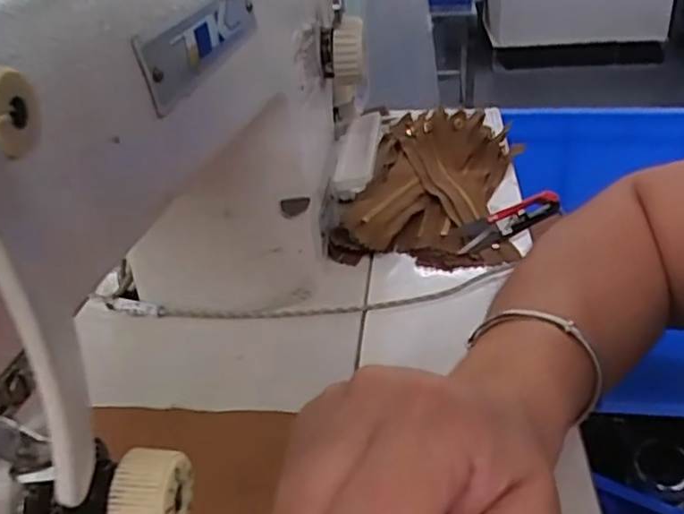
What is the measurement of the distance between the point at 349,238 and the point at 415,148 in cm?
15.6

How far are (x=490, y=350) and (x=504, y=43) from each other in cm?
258.1

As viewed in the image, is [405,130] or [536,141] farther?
[536,141]

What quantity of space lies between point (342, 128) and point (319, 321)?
16.5 centimetres

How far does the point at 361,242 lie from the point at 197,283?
11.4 centimetres

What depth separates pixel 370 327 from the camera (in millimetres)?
396

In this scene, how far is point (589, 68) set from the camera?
2522 millimetres

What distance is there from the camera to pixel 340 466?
0.574 ft

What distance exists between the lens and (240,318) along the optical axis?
0.408 meters

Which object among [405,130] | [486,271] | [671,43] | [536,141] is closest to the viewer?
[486,271]

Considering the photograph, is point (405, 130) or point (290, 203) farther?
point (405, 130)

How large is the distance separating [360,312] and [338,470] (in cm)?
23.1

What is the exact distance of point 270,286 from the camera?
15.75 inches

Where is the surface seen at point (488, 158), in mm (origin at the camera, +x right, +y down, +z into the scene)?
(125, -85, 565)

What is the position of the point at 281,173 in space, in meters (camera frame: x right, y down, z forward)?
(-0.033, -0.046, 0.369)

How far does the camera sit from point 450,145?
55.4cm

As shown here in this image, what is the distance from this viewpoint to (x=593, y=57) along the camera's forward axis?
253.1 centimetres

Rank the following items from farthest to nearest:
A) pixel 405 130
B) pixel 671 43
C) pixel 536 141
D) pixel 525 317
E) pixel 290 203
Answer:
1. pixel 671 43
2. pixel 536 141
3. pixel 405 130
4. pixel 290 203
5. pixel 525 317

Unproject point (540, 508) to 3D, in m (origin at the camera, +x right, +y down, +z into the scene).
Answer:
(0.055, 0.069, 0.182)

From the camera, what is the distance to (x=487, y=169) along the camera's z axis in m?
0.547

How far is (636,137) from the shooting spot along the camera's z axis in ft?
2.731

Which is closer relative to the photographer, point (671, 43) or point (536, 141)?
point (536, 141)

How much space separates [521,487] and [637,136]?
2.482 feet
